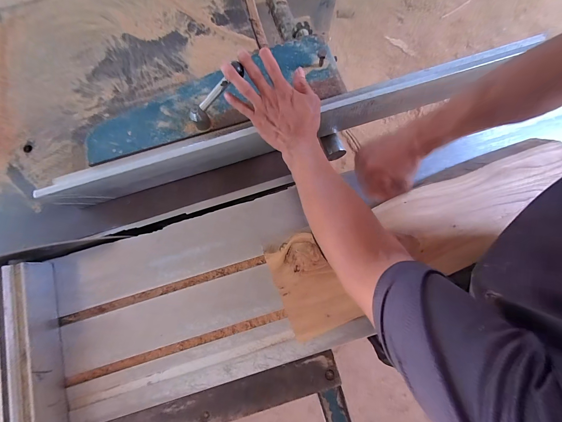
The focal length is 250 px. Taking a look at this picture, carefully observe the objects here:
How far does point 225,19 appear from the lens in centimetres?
60.3

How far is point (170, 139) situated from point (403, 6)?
1852 millimetres

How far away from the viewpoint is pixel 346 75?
5.030 ft

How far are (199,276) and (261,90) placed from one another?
0.356 metres

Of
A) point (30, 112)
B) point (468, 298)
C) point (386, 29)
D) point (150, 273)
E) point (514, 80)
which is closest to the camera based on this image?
point (468, 298)

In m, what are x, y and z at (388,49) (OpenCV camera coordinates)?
(0.666, -0.998, 1.539)

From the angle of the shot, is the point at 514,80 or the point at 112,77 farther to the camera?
the point at 112,77

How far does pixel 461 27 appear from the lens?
1.513 meters

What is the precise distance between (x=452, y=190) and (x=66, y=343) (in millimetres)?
760

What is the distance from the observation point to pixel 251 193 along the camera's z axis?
1.687 ft

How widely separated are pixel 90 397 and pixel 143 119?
0.516 meters

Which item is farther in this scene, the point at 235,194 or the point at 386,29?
the point at 386,29

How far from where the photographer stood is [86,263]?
489mm

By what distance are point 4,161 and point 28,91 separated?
17.6cm

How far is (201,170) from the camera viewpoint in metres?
0.511

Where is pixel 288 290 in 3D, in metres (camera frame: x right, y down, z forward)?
(0.012, 0.135, 0.421)

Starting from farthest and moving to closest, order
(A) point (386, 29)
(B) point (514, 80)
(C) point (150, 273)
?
(A) point (386, 29)
(C) point (150, 273)
(B) point (514, 80)

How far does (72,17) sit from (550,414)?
0.998 m

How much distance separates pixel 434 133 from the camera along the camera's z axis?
381mm

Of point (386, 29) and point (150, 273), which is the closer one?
point (150, 273)

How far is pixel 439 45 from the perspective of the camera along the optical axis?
4.983 feet

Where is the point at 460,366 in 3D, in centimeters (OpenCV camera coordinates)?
(11.3, 9.8, 15.6)

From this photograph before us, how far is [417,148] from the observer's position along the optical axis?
1.275 ft
